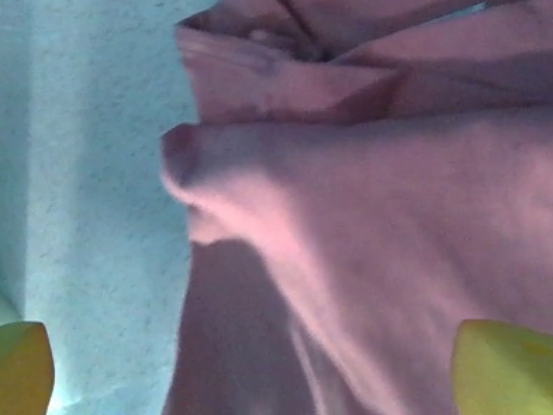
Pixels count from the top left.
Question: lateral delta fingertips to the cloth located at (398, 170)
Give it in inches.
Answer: right by 1.8

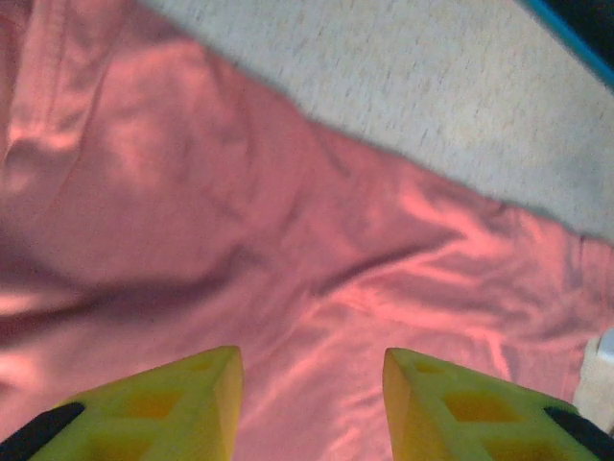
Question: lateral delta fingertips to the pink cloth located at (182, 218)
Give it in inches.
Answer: left by 3.5

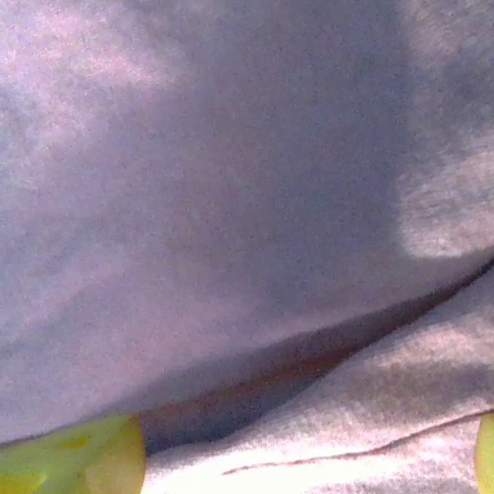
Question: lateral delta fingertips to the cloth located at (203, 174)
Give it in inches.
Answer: left by 0.9

